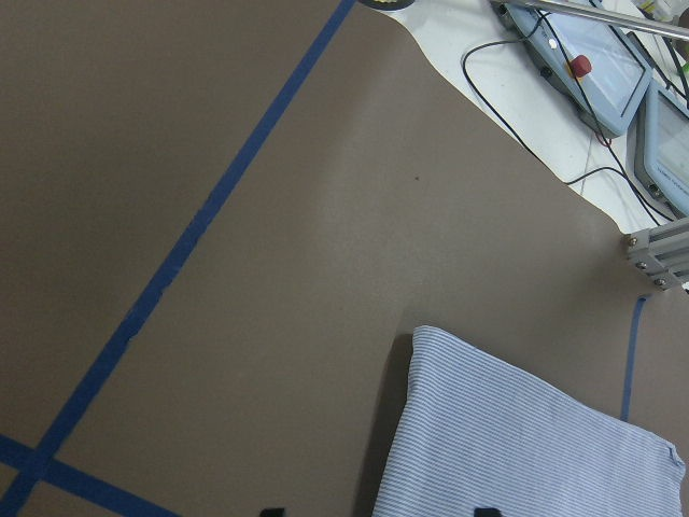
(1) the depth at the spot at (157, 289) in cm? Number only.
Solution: 28.0
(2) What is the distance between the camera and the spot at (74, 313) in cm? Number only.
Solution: 25.7
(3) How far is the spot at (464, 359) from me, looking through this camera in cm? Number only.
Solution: 36.3
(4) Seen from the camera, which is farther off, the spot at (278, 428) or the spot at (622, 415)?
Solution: spot at (622, 415)
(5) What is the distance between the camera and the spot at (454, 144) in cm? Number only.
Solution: 43.8
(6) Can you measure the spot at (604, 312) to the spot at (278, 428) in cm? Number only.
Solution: 34.5
